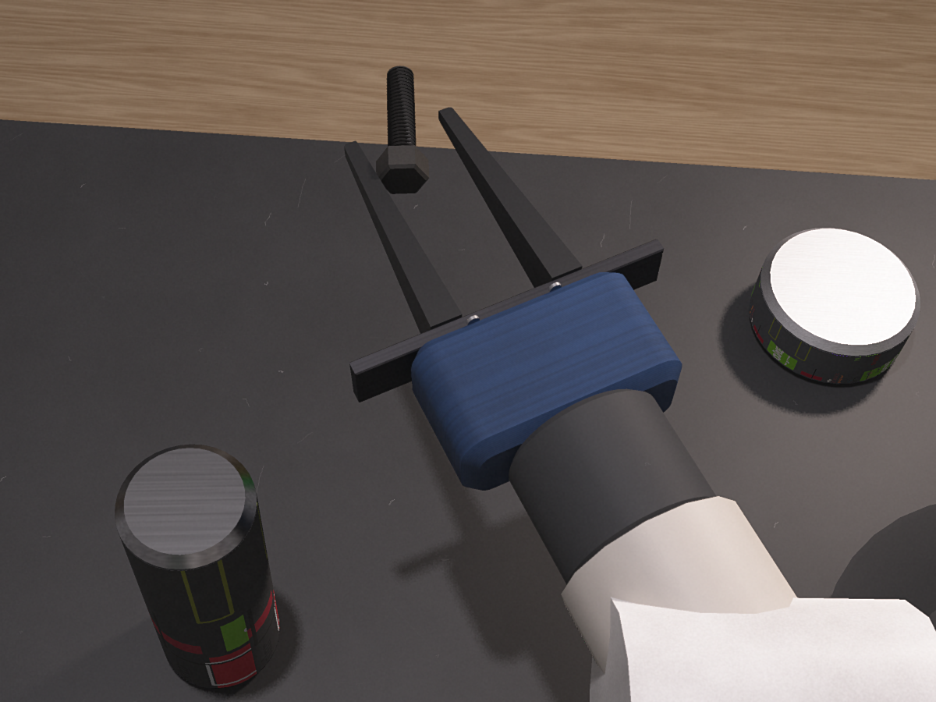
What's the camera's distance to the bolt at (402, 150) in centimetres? Looks like 52.5 cm.
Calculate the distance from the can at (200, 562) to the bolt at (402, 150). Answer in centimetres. They're about 18.1 cm apart.
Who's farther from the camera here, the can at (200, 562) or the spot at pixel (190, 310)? My answer is the spot at pixel (190, 310).
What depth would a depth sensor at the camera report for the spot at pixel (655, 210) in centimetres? 75.8 cm from the camera.
